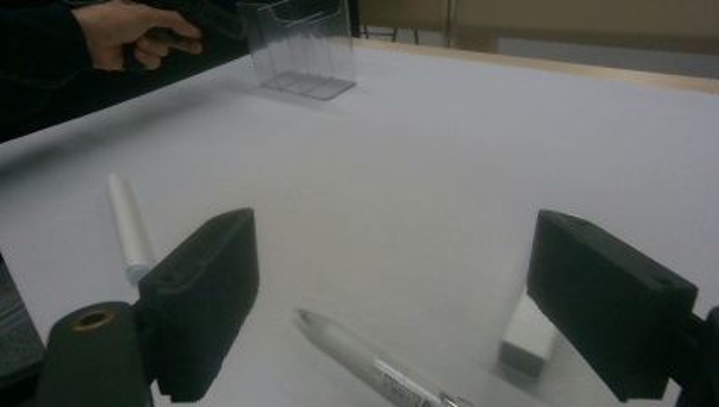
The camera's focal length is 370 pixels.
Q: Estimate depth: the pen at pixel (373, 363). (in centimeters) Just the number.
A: 17.6
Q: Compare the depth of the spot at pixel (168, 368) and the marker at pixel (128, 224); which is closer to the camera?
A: spot at pixel (168, 368)
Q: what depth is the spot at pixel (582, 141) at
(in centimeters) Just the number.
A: 30.4
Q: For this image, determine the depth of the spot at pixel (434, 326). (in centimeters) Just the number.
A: 18.8
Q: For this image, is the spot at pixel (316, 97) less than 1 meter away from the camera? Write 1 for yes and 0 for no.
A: 1
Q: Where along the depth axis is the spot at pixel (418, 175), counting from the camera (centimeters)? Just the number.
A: 29.3
